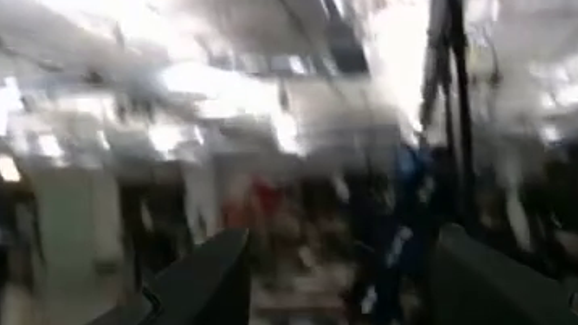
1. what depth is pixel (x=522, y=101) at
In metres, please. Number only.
4.273
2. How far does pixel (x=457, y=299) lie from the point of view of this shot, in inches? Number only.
3.5
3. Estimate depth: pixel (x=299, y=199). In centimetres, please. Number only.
509.6
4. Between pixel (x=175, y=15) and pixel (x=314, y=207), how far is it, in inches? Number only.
85.2
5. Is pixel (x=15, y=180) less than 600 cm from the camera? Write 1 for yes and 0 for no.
1
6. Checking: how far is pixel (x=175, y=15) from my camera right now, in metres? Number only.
4.357
